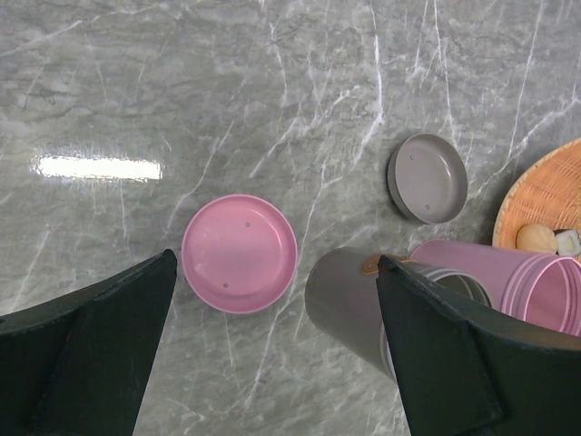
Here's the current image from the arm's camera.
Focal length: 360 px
Exercise: find the lateral displacement from the fingertips to the pink lid @ column 239, row 244.
46 millimeters to the left
With 200 millimeters more along my pointing direction, would I still be short of the pink lid @ column 239, row 244? Answer yes or no.
no
